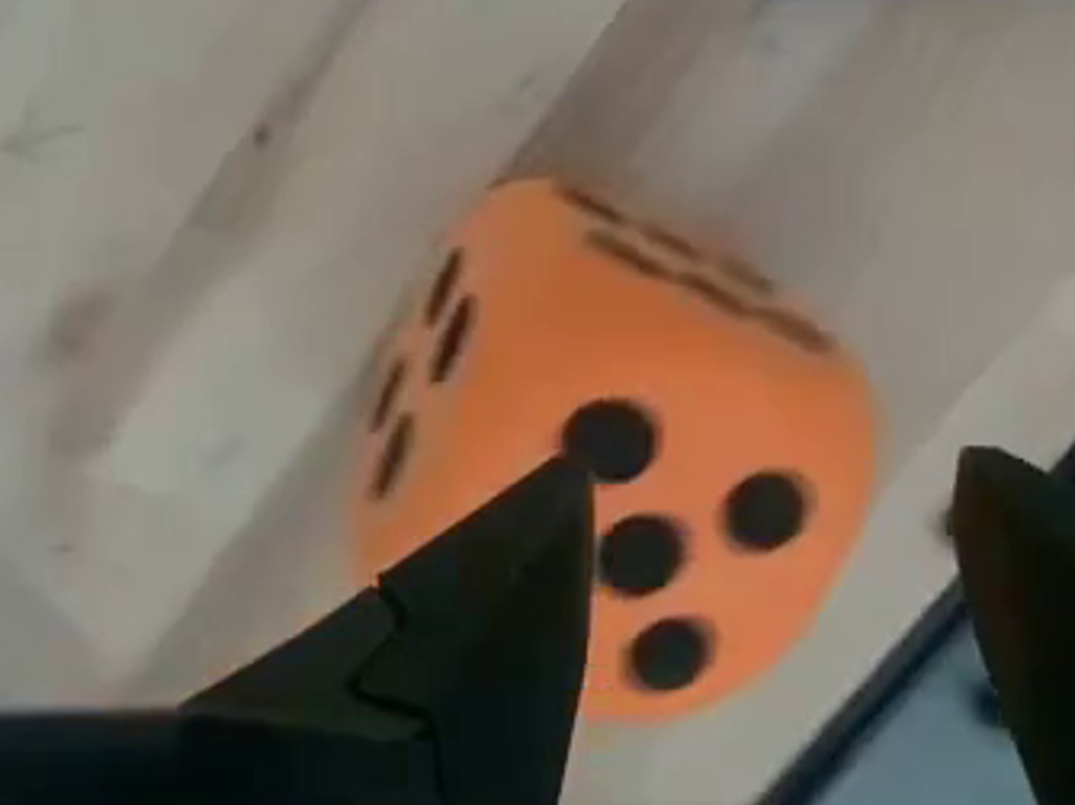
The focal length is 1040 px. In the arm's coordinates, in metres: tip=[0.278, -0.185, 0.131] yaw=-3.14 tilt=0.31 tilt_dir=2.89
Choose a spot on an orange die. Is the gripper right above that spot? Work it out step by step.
Orange die: pixel (611, 351)
Where the gripper would land: (605, 245)
Error right in the picture ~ -0.004 m
Error up in the picture ~ -0.011 m
Picture right, in the arm's axes = (cos(yaw), sin(yaw)) = (cos(-3.14), sin(-3.14)) = (-1.000, -0.002)
Picture up, in the arm's axes = (-sin(yaw), cos(yaw)) = (0.002, -1.000)
Move = error right * picture right + error up * picture up = -0.004 * (-1.000, -0.002) + (-0.011) * (0.002, -1.000) = (0.004, 0.011) m
Target = tip + move = (0.278, -0.185) + (0.004, 0.011) = (0.282, -0.174) m
Length of the move = sqrt(0.004**2 + 0.011**2) = 0.012 m
Lined up (within 0.02 m)? 0.012 < 0.02, so yes
